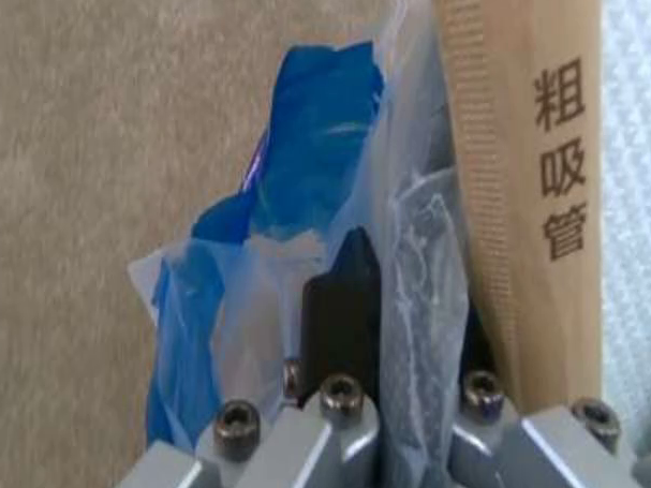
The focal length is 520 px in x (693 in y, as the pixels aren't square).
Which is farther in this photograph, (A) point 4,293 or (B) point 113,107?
(B) point 113,107

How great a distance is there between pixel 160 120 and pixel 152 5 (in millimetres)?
97

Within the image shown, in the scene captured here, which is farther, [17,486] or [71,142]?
[71,142]

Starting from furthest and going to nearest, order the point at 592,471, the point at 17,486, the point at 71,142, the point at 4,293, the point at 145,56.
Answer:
the point at 145,56, the point at 71,142, the point at 4,293, the point at 17,486, the point at 592,471

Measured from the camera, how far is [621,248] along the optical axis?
0.120m

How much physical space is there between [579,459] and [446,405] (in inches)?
1.00

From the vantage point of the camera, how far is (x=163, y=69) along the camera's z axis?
1.508 ft

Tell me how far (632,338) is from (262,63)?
1.346ft

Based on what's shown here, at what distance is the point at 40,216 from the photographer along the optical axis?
15.17 inches

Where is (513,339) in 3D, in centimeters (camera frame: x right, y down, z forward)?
(3.7, 1.4, 10.2)

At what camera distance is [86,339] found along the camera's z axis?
36.3 centimetres

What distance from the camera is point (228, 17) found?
1.634ft

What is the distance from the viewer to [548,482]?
8.0 cm

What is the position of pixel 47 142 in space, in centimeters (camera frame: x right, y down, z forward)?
(-21.6, -5.9, 40.8)

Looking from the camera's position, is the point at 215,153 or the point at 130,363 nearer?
the point at 130,363

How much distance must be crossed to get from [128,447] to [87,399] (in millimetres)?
37

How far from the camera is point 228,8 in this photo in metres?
0.502

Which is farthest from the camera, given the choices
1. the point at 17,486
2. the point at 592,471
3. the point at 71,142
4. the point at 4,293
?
the point at 71,142

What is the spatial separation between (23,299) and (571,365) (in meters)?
0.367

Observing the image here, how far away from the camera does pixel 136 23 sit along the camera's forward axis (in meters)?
0.469

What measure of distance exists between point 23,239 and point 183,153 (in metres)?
0.129

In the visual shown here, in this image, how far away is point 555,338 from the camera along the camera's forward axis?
9.8 cm

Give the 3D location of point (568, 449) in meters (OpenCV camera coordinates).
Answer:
(0.038, 0.024, 0.081)
